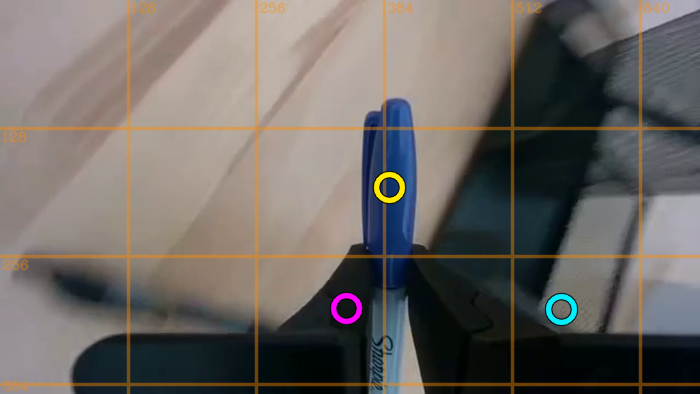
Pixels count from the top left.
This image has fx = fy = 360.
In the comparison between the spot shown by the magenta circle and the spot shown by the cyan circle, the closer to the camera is the spot shown by the magenta circle.
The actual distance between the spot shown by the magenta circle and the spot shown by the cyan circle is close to 29.0 cm.
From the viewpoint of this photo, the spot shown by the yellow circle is 9.5 cm away.
